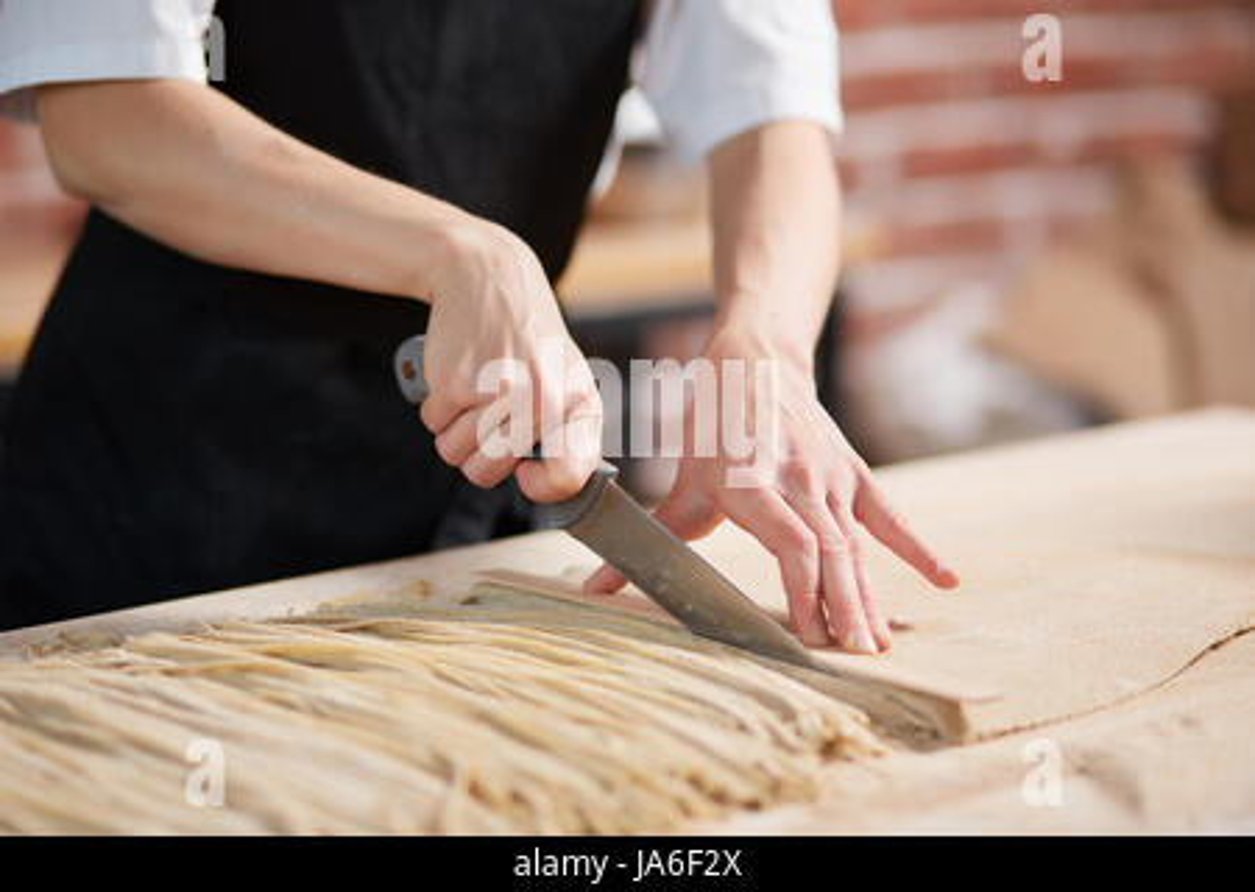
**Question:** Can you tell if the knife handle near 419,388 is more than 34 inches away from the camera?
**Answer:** yes

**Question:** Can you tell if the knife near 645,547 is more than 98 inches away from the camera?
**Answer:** no

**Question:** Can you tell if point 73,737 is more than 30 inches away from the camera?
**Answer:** yes

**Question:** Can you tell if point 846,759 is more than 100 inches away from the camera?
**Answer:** no

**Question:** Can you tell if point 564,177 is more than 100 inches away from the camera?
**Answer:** no

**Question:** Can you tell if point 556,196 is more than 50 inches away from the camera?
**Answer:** yes

